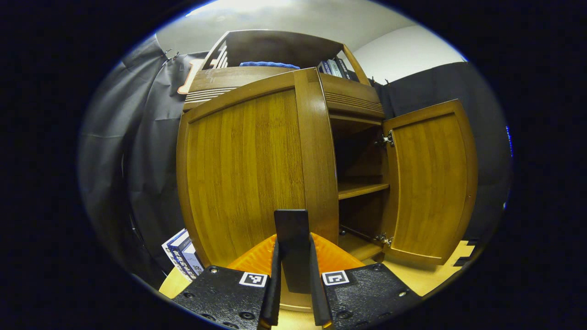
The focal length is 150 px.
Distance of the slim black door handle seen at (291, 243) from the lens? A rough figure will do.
4in.
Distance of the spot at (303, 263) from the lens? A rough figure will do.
4in.
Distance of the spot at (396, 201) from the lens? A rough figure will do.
14in.
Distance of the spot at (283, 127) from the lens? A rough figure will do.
7in.
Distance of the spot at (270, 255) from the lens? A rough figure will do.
4in.
